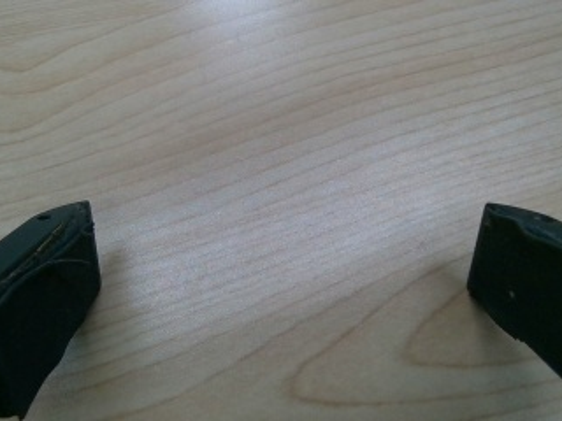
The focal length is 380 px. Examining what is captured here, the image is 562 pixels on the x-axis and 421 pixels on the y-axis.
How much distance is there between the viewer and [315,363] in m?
0.09

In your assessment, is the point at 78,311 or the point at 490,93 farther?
the point at 490,93

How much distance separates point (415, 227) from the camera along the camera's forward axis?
0.349 ft

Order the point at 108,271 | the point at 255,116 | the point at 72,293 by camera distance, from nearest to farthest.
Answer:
the point at 72,293 → the point at 108,271 → the point at 255,116

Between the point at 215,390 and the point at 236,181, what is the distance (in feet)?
0.18

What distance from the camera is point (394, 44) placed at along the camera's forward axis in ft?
0.44

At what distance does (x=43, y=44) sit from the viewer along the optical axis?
124 millimetres

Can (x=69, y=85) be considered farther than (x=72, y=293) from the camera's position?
Yes

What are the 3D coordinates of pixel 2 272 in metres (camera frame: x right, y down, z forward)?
(-0.044, 0.010, 0.057)

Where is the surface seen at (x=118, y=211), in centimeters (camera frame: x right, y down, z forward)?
(-4.5, 0.0, 10.1)

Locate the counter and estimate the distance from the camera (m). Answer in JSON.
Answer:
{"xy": [266, 132], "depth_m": 0.115}

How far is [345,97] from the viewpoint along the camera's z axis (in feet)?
0.40

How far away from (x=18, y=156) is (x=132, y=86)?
4.1cm

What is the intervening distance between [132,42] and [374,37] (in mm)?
84

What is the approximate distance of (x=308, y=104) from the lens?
0.12 metres

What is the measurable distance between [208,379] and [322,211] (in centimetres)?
5.2

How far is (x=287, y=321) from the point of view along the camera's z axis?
3.67 inches

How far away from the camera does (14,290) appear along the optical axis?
5.7cm
